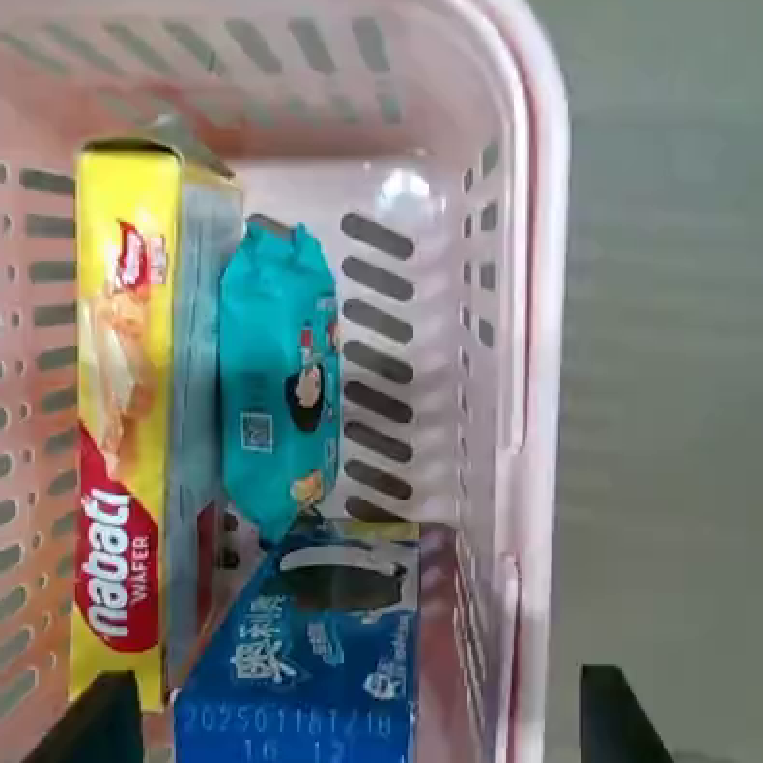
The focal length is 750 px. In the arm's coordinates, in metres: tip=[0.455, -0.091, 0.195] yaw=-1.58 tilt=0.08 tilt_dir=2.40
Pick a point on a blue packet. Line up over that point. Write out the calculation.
Blue packet: pixel (300, 717)
Going straight down, the gripper lands at: (412, 459)
Offset right in the picture ~ -0.018 m
Offset up in the picture ~ -0.021 m
Picture right, in the arm's axes = (cos(yaw), sin(yaw)) = (cos(-1.58), sin(-1.58)) = (-0.009, -1.000)
Picture up, in the arm's axes = (-sin(yaw), cos(yaw)) = (1.000, -0.009)
Move = offset right * picture right + offset up * picture up = -0.018 * (-0.009, -1.000) + (-0.021) * (1.000, -0.009) = (-0.021, 0.018) m
New position = tip + move = (0.455, -0.091) + (-0.021, 0.018) = (0.434, -0.073) m
Length of the move = sqrt((-0.021)**2 + 0.018**2) = 0.028 m
Lined up to begin with (within 0.02 m)? 0.028 >= 0.02, so no
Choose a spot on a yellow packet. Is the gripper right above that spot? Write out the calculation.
Yellow packet: pixel (126, 466)
Going straight down, the gripper lands at: (412, 459)
Offset right in the picture ~ -0.090 m
Offset up in the picture ~ 0.020 m
Picture right, in the arm's axes = (cos(yaw), sin(yaw)) = (cos(-1.58), sin(-1.58)) = (-0.009, -1.000)
Picture up, in the arm's axes = (-sin(yaw), cos(yaw)) = (1.000, -0.009)
Move = offset right * picture right + offset up * picture up = -0.090 * (-0.009, -1.000) + 0.020 * (1.000, -0.009) = (0.021, 0.090) m
New position = tip + move = (0.455, -0.091) + (0.021, 0.090) = (0.476, -0.001) m
Length of the move = sqrt(0.021**2 + 0.090**2) = 0.092 m
Lined up (within 0.02 m)? 0.092 >= 0.02, so no
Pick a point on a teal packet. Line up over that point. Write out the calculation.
Teal packet: pixel (281, 398)
Going straight down, the gripper lands at: (412, 459)
Offset right in the picture ~ -0.048 m
Offset up in the picture ~ 0.036 m
Picture right, in the arm's axes = (cos(yaw), sin(yaw)) = (cos(-1.58), sin(-1.58)) = (-0.009, -1.000)
Picture up, in the arm's axes = (-sin(yaw), cos(yaw)) = (1.000, -0.009)
Move = offset right * picture right + offset up * picture up = -0.048 * (-0.009, -1.000) + 0.036 * (1.000, -0.009) = (0.036, 0.048) m
New position = tip + move = (0.455, -0.091) + (0.036, 0.048) = (0.491, -0.043) m
Length of the move = sqrt(0.036**2 + 0.048**2) = 0.060 m
Lined up to begin with (within 0.02 m)? 0.060 >= 0.02, so no
